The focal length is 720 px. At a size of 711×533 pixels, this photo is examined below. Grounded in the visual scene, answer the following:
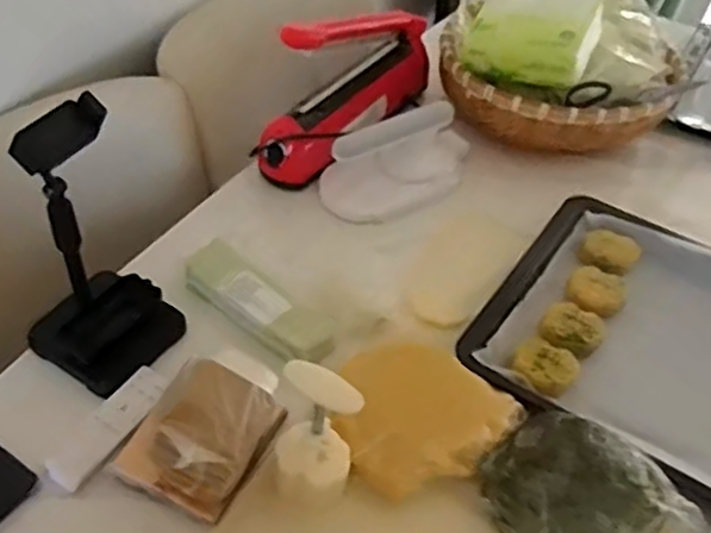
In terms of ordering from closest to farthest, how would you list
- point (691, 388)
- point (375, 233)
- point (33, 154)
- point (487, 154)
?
point (33, 154) → point (691, 388) → point (375, 233) → point (487, 154)

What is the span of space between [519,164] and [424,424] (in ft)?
1.559

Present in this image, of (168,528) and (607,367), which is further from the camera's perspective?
(607,367)

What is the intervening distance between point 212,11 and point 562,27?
1.506 ft

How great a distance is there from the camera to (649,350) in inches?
30.56

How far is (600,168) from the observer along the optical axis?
1004mm

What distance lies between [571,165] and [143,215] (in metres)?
0.570

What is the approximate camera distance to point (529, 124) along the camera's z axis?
36.69 inches

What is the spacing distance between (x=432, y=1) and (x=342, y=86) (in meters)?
0.762

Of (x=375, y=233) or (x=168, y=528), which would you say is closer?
(x=168, y=528)

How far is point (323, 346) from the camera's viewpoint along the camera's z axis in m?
0.701

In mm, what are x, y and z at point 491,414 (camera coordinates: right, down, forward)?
(119, 135, 656)

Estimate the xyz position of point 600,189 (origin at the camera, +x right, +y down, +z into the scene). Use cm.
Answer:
(30.6, -9.2, 98.5)

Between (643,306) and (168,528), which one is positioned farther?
(643,306)

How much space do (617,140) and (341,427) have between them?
0.542 metres

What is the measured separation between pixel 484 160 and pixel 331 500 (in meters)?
0.550

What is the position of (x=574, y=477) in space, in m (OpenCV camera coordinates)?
(0.170, 0.168, 0.581)

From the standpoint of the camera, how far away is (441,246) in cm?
84.4

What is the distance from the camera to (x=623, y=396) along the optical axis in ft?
2.467

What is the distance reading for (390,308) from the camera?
2.508 feet

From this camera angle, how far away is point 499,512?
58.4 cm

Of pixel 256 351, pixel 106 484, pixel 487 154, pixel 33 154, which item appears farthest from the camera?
pixel 487 154

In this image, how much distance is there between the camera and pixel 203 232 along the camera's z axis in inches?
32.94
